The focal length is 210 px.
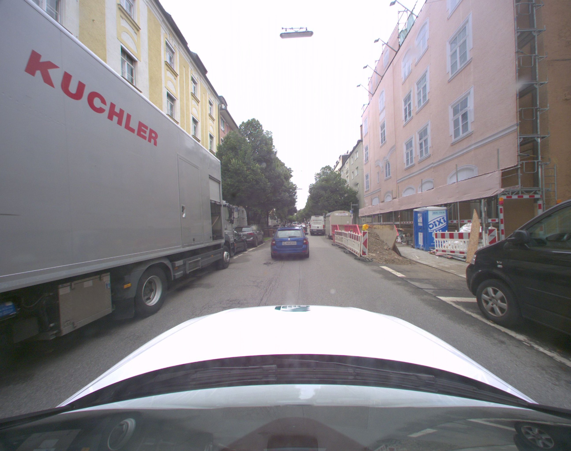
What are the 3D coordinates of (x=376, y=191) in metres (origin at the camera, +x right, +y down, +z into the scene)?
(9.55, -3.60, 23.41)

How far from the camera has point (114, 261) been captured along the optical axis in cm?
298

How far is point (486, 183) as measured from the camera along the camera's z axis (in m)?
8.76

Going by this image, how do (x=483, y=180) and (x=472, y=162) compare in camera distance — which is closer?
(x=483, y=180)

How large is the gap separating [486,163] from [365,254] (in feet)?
22.5

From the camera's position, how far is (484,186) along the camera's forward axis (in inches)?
350

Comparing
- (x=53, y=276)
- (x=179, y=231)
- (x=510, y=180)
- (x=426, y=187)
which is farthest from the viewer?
(x=426, y=187)

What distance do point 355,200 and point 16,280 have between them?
3751 centimetres

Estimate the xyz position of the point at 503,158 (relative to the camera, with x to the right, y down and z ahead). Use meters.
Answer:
(8.78, -2.66, 8.78)

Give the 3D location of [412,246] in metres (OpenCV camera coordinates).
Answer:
(7.40, 1.29, 12.83)

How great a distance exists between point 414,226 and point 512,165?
15.5ft

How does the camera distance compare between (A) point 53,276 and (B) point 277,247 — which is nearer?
(A) point 53,276

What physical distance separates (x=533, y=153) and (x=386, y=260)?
750 cm

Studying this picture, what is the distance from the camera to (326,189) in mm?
34510

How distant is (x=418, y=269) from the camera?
720 cm

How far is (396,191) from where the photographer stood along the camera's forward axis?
1861cm

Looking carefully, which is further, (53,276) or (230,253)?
(230,253)

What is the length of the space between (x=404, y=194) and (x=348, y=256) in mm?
10391

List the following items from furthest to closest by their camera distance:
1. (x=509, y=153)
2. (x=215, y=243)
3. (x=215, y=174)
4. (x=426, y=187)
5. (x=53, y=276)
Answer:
(x=426, y=187)
(x=509, y=153)
(x=215, y=174)
(x=215, y=243)
(x=53, y=276)

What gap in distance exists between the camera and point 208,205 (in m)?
6.33

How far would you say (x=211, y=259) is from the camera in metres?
6.33

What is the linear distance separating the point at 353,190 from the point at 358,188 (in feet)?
3.47

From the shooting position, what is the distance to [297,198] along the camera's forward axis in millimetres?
33909
